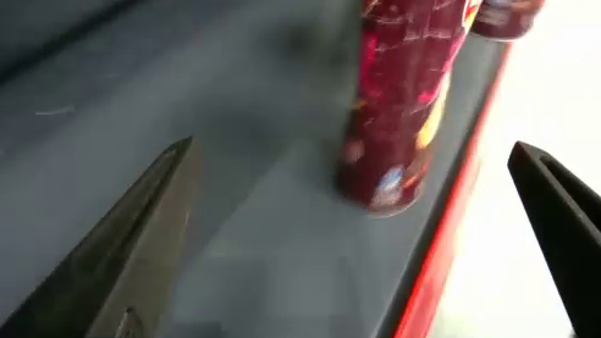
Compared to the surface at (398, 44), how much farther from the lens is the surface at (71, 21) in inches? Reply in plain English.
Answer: Compared with the surface at (398, 44), the surface at (71, 21) is farther from the lens by 5.5 inches.
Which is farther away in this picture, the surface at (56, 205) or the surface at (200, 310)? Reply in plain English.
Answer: Depth comparison of the surface at (56, 205) and the surface at (200, 310): the farther is the surface at (56, 205).
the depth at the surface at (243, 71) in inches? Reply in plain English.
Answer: From the viewpoint of this photo, the surface at (243, 71) is 16.0 inches away.
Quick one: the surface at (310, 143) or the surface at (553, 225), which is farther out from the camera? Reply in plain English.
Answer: In this photo, of the surface at (553, 225) and the surface at (310, 143), the more distant one is the surface at (310, 143).
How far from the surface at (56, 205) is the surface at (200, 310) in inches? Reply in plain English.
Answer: The surface at (56, 205) lies at a distance from the surface at (200, 310) of about 5.5 inches.
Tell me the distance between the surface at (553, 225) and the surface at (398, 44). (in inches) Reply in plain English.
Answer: Measured point to point, the surface at (553, 225) and the surface at (398, 44) are 4.6 inches apart.
